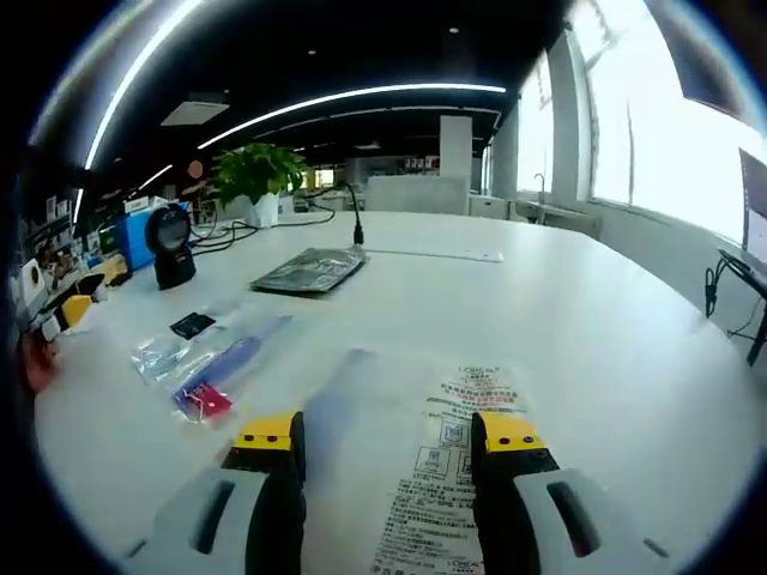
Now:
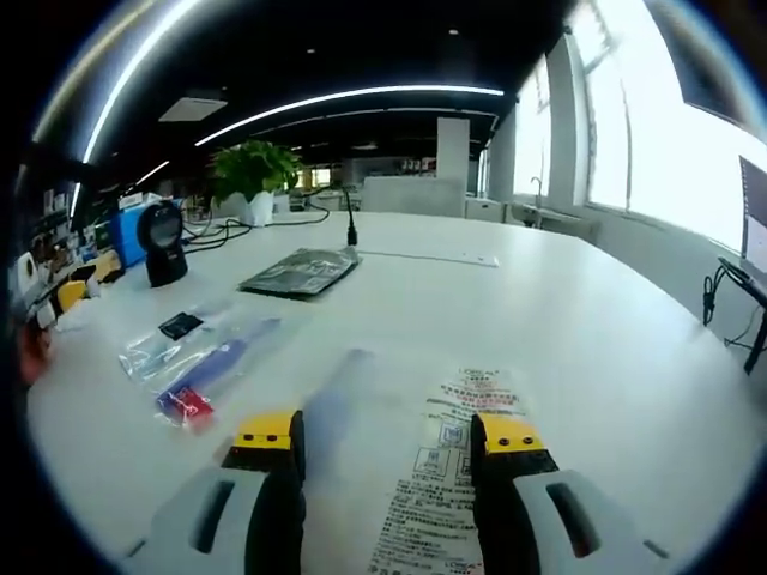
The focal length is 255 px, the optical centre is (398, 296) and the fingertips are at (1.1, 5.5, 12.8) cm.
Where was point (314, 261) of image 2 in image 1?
[323, 260]
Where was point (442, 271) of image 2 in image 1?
[448, 267]
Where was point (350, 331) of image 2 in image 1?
[356, 330]
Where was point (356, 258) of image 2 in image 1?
[363, 256]
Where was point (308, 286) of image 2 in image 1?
[318, 284]
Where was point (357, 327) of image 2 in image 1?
[363, 326]
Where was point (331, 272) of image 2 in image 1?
[340, 270]
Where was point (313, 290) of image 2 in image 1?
[323, 288]
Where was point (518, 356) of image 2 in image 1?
[519, 353]
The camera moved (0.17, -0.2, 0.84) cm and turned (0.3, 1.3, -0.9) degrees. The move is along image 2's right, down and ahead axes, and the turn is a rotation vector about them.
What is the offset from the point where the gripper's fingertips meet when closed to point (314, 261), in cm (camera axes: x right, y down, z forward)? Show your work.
Match in image 1: (323, 260)
Lens distortion: small
Corrected for the turn = (323, 260) rotated by (-0.3, -1.3, 0.9) degrees = (317, 260)
Disparity in x = 317 - 314 = 3 px, too small to triangulate
Depth by eye: about 33.5 cm
Right of the camera: about -11.5 cm
Down from the camera: about -4.7 cm
From the fingertips = (right, down, depth) - fingertips = (-11.5, -4.7, 33.5) - (1.1, 5.5, 12.8) = (-12.6, -10.2, 20.7) cm
Would the fingertips close on that exact spot? no
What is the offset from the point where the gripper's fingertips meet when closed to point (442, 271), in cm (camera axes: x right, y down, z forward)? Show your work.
Match in image 1: (448, 267)
Lens distortion: small
Corrected for the turn = (448, 267) rotated by (-0.3, -1.3, 0.9) degrees = (442, 269)
Disparity in y = 269 - 271 = -2 px, too small to triangulate
Depth by eye: about 34.6 cm
Right of the camera = (x - centre x) * depth / focal length = (442 - 398) * 34.6 / 255 = 6.0 cm
Down from the camera = (y - centre y) * depth / focal length = (271 - 296) * 34.6 / 255 = -3.4 cm
From the fingertips = (right, down, depth) - fingertips = (6.0, -3.4, 34.6) - (1.1, 5.5, 12.8) = (4.9, -8.9, 21.8) cm
Would the fingertips close on that exact spot? no
